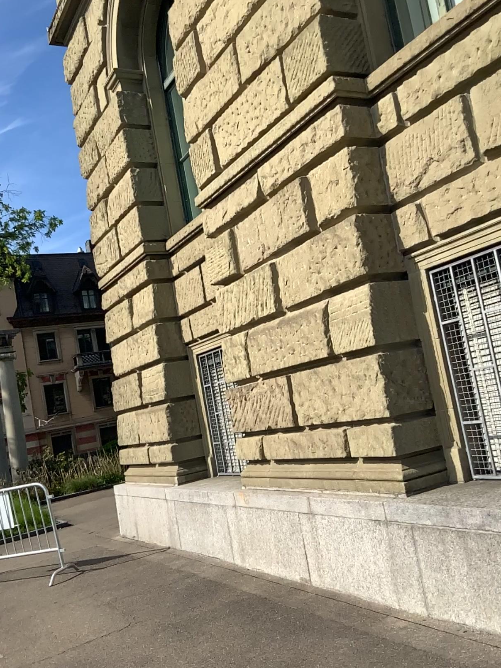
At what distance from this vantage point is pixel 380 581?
449 cm

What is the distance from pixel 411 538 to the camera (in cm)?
429

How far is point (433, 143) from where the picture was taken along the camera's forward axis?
14.7 ft

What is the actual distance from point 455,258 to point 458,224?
243 mm

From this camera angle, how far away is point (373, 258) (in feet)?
15.8

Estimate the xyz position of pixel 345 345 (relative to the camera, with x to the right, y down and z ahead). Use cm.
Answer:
(70, 8, 483)

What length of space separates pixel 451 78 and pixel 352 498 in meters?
2.97

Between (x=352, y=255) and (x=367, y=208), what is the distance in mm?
357

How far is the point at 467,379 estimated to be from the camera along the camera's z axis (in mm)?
4717

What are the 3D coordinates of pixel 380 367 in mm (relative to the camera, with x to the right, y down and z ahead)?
(929, 239, 4726)

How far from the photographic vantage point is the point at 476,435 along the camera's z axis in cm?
468

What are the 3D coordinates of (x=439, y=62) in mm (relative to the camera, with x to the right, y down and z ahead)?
(1250, -1796, 4380)

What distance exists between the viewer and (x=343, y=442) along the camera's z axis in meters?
4.92

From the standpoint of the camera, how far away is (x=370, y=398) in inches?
186

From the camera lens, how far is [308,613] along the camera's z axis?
4545 millimetres
